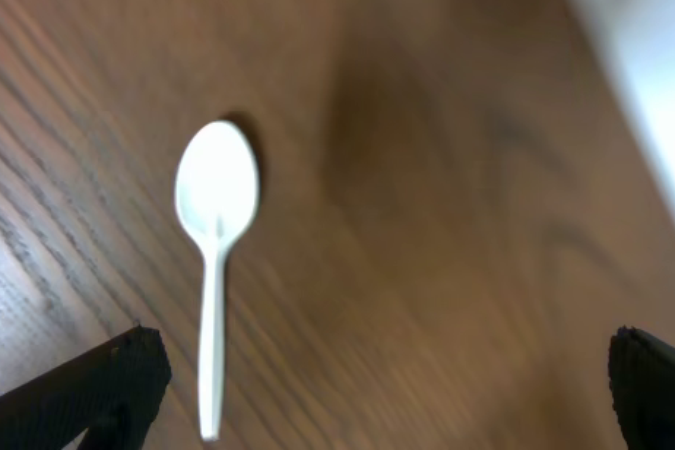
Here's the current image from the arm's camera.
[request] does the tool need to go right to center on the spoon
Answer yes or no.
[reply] no
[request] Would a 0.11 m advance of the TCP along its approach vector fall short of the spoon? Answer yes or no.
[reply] yes
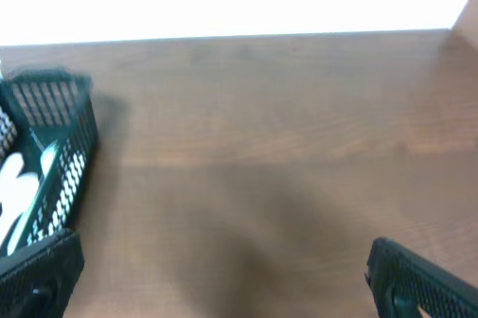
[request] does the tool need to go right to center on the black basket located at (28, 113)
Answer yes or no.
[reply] no
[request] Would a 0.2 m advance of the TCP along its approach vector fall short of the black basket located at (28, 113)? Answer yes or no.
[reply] yes
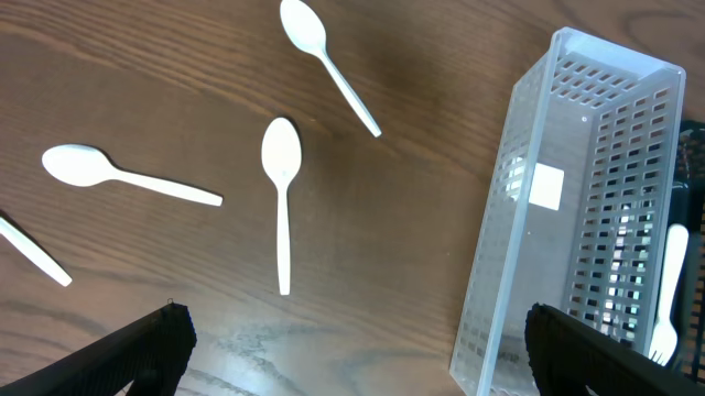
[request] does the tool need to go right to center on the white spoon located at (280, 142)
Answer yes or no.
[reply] no
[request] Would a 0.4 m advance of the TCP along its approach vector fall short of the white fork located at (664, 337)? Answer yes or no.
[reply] no
